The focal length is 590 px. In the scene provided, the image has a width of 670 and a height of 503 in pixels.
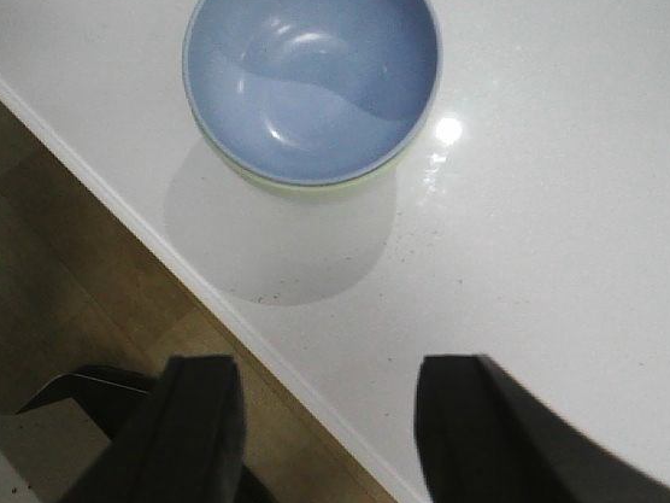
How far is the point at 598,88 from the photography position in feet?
1.28

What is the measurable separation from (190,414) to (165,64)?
0.35 metres

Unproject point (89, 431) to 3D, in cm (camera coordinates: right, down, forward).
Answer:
(-34.7, 25.4, 83.9)

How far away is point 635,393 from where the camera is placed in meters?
0.33

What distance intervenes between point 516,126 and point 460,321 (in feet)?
0.44

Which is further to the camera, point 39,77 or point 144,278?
point 144,278

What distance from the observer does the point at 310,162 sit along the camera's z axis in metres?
0.35

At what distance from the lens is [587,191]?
367mm

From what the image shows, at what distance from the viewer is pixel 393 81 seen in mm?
347

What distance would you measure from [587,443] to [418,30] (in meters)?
0.28

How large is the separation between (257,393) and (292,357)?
2.504ft

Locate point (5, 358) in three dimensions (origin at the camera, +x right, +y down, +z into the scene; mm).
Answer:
(-595, 193, 1065)

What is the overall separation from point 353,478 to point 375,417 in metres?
0.76

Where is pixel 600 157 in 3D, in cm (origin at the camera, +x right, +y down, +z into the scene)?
(16.4, -5.8, 37.4)

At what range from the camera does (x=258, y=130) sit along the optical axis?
35.1 cm

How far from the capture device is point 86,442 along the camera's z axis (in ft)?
2.65

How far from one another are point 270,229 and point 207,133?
74 millimetres

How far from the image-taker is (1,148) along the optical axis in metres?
1.20

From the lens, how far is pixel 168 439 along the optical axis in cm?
8.6

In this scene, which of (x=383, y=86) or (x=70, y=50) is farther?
(x=70, y=50)

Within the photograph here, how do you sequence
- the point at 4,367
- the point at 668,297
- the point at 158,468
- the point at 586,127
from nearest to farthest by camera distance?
the point at 158,468 < the point at 668,297 < the point at 586,127 < the point at 4,367

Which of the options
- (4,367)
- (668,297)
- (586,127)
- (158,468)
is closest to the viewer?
(158,468)

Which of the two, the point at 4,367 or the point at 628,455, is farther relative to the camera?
the point at 4,367
